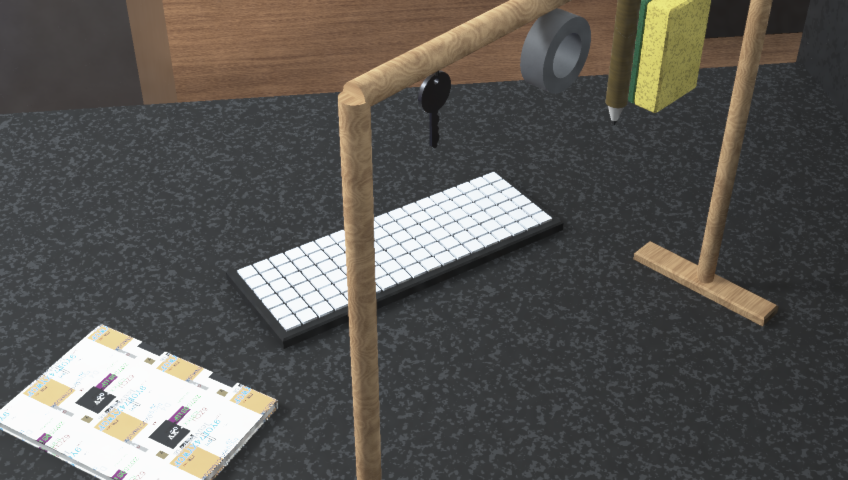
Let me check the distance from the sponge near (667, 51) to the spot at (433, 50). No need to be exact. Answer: 305 mm
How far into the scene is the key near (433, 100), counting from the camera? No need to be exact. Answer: 699 mm
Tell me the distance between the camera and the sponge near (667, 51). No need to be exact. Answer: 904 mm
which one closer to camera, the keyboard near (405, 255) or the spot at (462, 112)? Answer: the keyboard near (405, 255)
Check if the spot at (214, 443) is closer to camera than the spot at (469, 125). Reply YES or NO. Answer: YES
